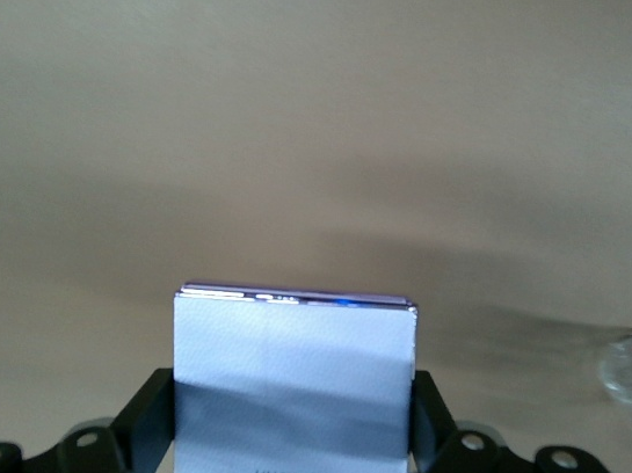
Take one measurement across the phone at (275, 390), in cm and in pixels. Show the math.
Physical span ~ 7.1 cm
Edges: (175, 390), (409, 390)
Apparent span = 409 - 175 = 234 px
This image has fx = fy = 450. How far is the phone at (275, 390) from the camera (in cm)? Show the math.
Depth = focal length * physical span / apparent span = 450 * 7.1 / 234 = 13.7 cm
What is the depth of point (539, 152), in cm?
30.6
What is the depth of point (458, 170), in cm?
31.2
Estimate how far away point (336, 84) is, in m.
0.299
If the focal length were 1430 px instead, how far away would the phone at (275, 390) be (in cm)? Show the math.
Depth = focal length * physical span / apparent span = 1430 * 7.1 / 234 = 43.4 cm
